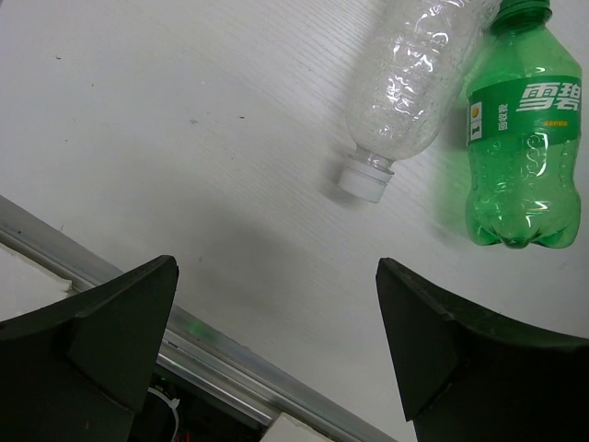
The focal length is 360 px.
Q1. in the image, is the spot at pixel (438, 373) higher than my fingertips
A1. No.

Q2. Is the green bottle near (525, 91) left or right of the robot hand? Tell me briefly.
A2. The green bottle near (525, 91) lies to the gripper's right.

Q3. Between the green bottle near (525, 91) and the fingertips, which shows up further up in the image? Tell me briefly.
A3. The green bottle near (525, 91) is further up in the image.

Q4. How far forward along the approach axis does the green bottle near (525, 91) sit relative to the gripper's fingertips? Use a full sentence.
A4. Ignoring sideways offset, the green bottle near (525, 91) is ahead of the fingertips along the tool axis by 105 millimeters.

